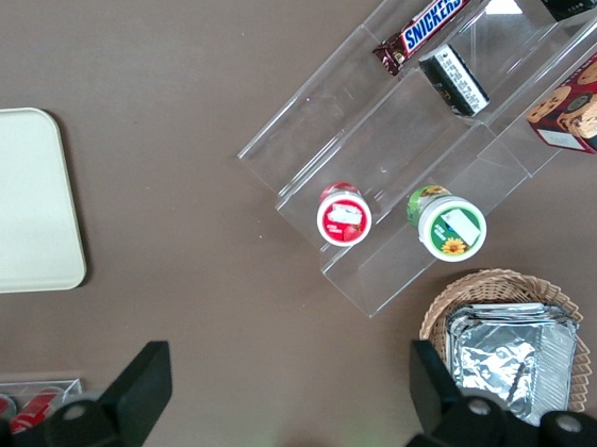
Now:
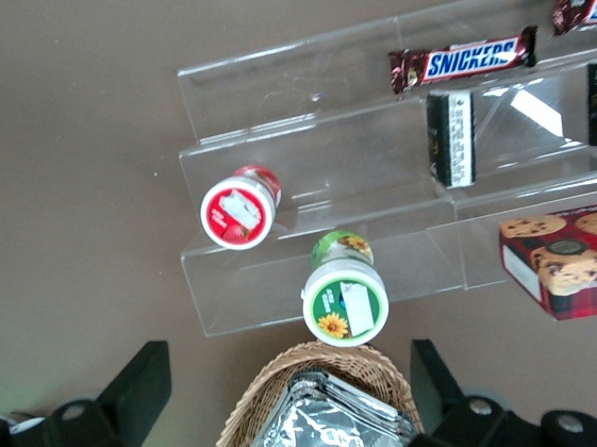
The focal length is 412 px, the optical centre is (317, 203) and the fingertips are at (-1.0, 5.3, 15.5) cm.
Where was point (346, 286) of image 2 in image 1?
[446, 215]
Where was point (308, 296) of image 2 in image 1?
[425, 237]
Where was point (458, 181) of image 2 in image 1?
[477, 107]
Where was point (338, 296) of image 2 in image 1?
[445, 225]
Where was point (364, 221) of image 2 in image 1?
[428, 175]
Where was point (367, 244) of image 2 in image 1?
[441, 187]
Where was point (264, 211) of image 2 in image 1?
[360, 205]
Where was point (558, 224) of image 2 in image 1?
[565, 91]
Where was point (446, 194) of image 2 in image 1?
[474, 120]
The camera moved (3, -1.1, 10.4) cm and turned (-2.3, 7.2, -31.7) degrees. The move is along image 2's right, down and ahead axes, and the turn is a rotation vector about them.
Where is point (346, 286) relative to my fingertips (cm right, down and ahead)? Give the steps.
Same point in image 1: (446, 215)
Lens distortion: small
Without the rotation = (446, 215) rotated by (2.3, -7.2, 31.7) degrees = (373, 249)
Shift in y = 249 - 286 = -37 px
Pixels from centre = 249 - 203 = 46 px
Depth = (focal length * move down - pixels from centre * move ahead) / shift = (412 * (-1.1) - 46 * 10.4) / (-37) = (-453.2 - 478.4) / (-37) = -931.6 / (-37) = 25.2 cm
Right of the camera = (x - centre x) * depth / focal length = (346 - 317) * 25.2 / 412 = 1.8 cm
Down from the camera = (y - centre y) * depth / focal length = (286 - 203) * 25.2 / 412 = 5.1 cm
From the fingertips = (right, down, depth) - fingertips = (1.8, 5.1, 25.2) - (-1.0, 5.3, 15.5) = (2.8, -0.2, 9.7) cm
Is that point where the fingertips would close? no
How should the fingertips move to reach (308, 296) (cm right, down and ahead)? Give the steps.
Same point in image 1: (425, 237)
Lens distortion: small
Without the rotation = (425, 237) rotated by (2.3, -7.2, 31.7) degrees = (345, 257)
Shift in y = 257 - 296 = -39 px
Pixels from centre = 257 - 203 = 54 px
Depth = (focal length * move down - pixels from centre * move ahead) / shift = (412 * (-1.1) - 54 * 10.4) / (-39) = (-453.2 - 561.6) / (-39) = -1014.8 / (-39) = 26.0 cm
Right of the camera = (x - centre x) * depth / focal length = (308 - 317) * 26.0 / 412 = -0.6 cm
Down from the camera = (y - centre y) * depth / focal length = (296 - 203) * 26.0 / 412 = 5.9 cm
From the fingertips = (right, down, depth) - fingertips = (-0.6, 5.9, 26.0) - (-1.0, 5.3, 15.5) = (0.4, 0.6, 10.5) cm
Is that point where the fingertips would close? no
